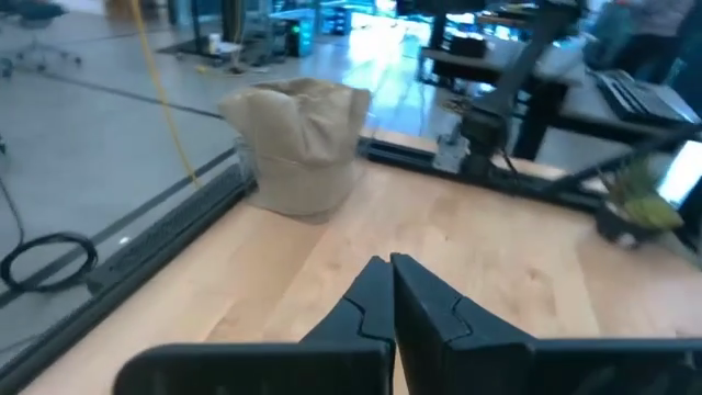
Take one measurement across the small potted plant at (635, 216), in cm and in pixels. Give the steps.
Actual span ≈ 11.6 cm
Edges: (614, 174), (647, 239)
Apparent span = √((647 - 614)² + (239 - 174)²) = 73 px
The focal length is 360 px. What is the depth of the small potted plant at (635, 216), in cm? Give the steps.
Distance = focal length · actual span / apparent span = 360 · 11.6 / 73 = 57.2 cm
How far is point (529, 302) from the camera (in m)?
0.462
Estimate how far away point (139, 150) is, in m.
2.442
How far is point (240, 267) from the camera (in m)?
0.467
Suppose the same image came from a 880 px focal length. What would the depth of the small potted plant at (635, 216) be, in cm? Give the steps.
Distance = focal length · actual span / apparent span = 880 · 11.6 / 73 = 139.8 cm
